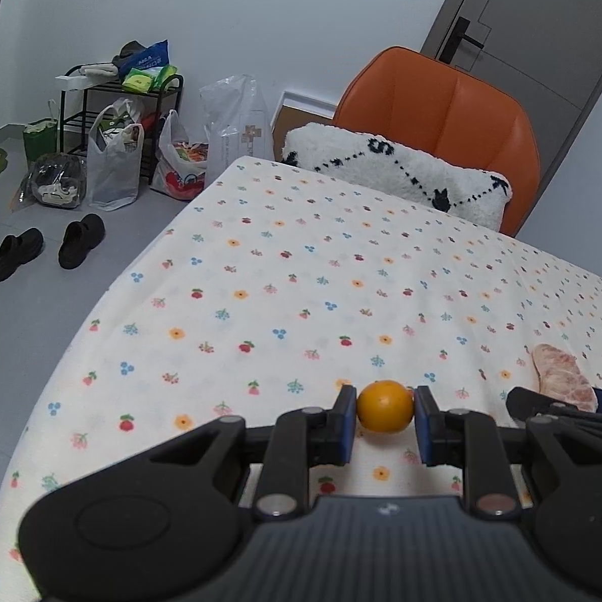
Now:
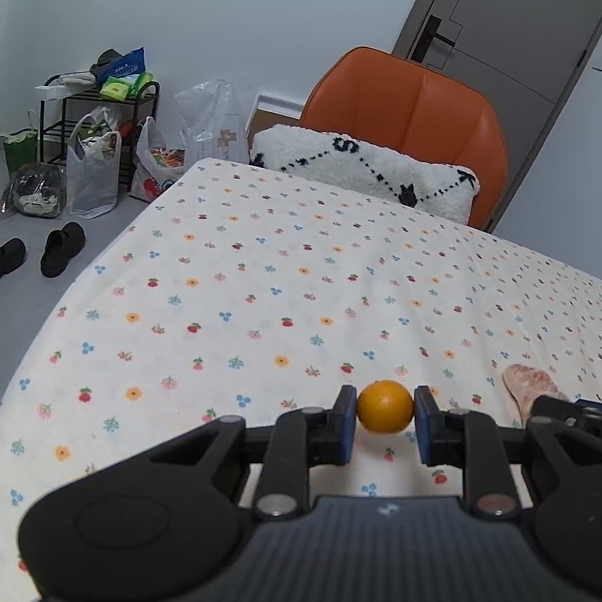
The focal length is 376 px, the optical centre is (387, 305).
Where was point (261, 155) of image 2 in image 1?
[294, 153]
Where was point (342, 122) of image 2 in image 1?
[376, 122]
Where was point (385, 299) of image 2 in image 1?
[441, 316]
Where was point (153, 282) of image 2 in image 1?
[197, 293]
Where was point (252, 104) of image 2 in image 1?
[277, 100]
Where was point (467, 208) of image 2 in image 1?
[499, 215]
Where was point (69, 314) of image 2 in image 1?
[103, 328]
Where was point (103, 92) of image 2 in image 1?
[126, 83]
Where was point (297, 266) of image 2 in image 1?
[349, 278]
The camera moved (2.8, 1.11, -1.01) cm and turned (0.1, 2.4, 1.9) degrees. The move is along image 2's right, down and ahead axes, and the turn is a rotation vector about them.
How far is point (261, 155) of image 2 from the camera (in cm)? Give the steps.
Same point in image 1: (294, 153)
Lens distortion: too large to triangulate
Depth by eye ≈ 57.6 cm
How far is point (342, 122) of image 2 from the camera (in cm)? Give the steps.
Same point in image 1: (376, 122)
Lens distortion: too large to triangulate
Depth by eye ≈ 67.7 cm
